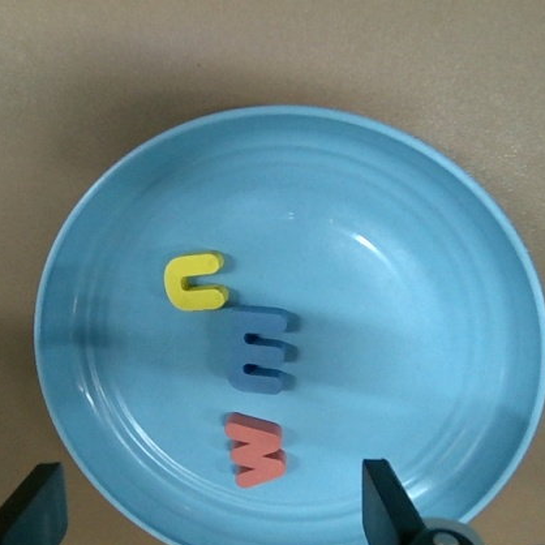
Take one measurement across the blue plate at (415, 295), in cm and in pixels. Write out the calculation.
Actual size: about 19.4 cm
Edges: (67, 448), (514, 230)
Size in the image = sqrt((514 - 67)^2 + (448 - 230)^2) = 497 px
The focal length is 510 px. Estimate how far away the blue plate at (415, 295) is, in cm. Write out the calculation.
Distance from the camera = focal length * actual size / size in the image = 510 * 19.4 / 497 = 19.9 cm
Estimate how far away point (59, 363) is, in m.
0.212
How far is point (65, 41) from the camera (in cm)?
19.4
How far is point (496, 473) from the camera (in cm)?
19.3
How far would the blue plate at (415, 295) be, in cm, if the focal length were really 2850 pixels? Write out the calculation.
Distance from the camera = focal length * actual size / size in the image = 2850 * 19.4 / 497 = 111.2 cm
